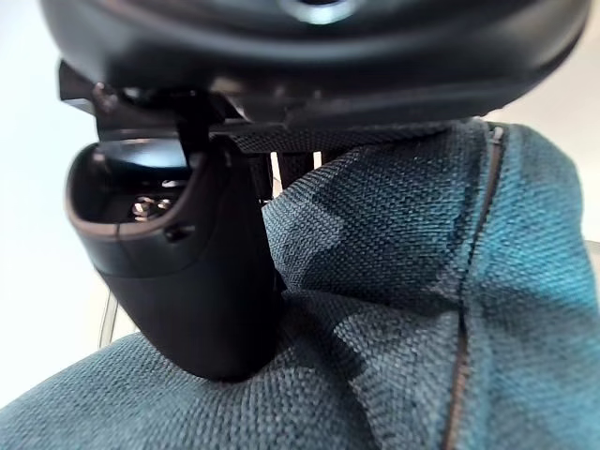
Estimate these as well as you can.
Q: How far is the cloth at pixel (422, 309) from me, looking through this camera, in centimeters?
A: Approximately 6.8 centimeters.
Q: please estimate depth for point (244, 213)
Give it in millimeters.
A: Approximately 63 millimeters.
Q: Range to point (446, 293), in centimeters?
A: Approximately 6.8 centimeters.
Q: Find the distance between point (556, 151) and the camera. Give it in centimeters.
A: Approximately 7.1 centimeters.
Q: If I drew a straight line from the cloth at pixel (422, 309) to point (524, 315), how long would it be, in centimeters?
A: Approximately 2.1 centimeters.
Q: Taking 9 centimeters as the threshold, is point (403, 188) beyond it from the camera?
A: No.
